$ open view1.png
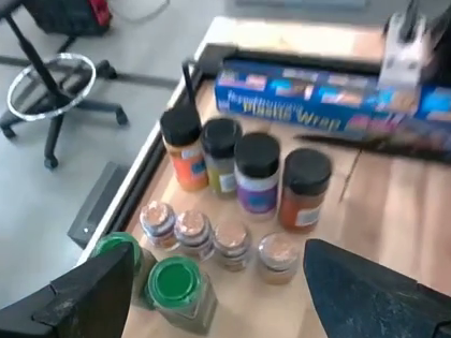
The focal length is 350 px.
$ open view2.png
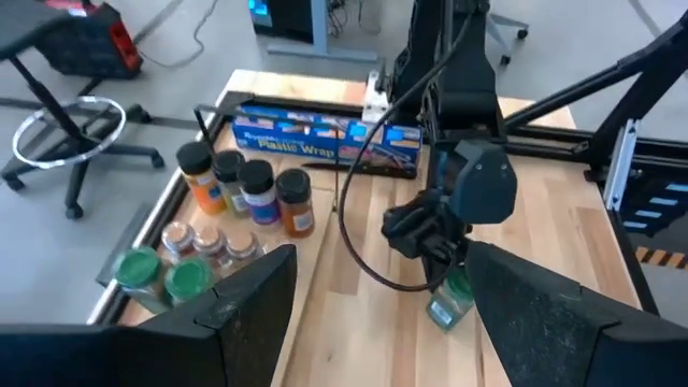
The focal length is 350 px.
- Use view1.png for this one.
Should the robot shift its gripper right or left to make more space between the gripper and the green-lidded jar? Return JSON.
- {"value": "right"}
